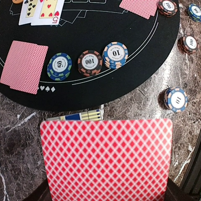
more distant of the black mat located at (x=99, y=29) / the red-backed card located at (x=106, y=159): The black mat
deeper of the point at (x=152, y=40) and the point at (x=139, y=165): The point at (x=152, y=40)
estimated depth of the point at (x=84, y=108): 24.1 centimetres
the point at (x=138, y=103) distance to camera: 24.0 centimetres
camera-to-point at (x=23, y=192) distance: 25.0 centimetres
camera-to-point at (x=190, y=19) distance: 23.4 centimetres
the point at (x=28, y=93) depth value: 24.4 centimetres
